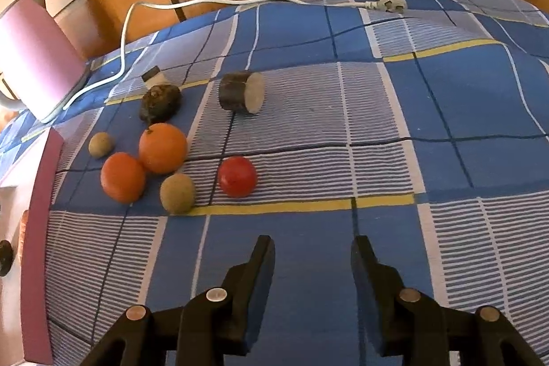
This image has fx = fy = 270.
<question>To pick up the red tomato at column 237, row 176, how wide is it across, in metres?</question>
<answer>Somewhere near 0.026 m.</answer>
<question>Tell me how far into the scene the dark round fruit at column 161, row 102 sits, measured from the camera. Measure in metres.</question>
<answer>Approximately 0.228 m.</answer>
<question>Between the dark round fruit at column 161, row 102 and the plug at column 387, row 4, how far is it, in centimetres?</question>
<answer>Close to 28.6 cm.</answer>
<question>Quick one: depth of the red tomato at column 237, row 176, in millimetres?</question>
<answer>Approximately 162 mm.</answer>
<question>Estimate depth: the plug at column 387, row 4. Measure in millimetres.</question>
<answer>Its depth is about 289 mm.</answer>
